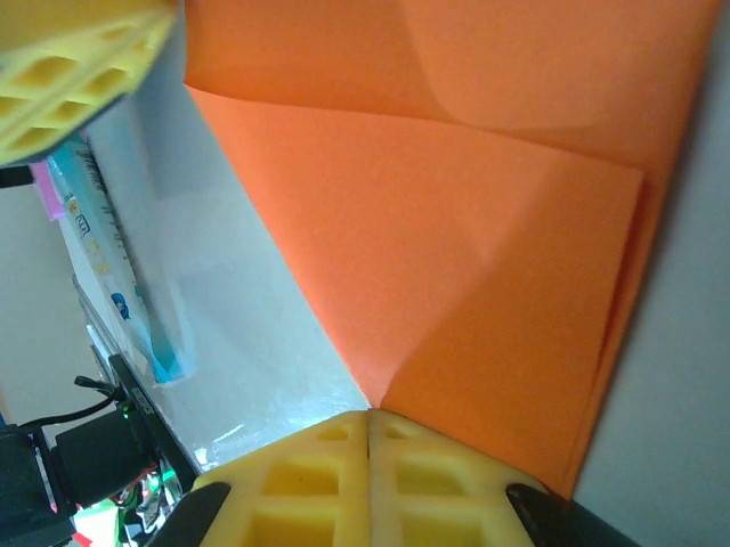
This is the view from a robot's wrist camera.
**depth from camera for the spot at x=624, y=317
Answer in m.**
About 0.047 m.

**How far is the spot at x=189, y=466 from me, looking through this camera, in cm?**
Looks like 30.7 cm.

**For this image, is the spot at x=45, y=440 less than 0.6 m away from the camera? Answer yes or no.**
Yes

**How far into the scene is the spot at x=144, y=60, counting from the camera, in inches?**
Estimated at 4.1 in.

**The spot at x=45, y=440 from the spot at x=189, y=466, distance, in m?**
Around 0.125 m.

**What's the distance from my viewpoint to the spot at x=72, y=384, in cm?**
I'd say 63.0 cm.

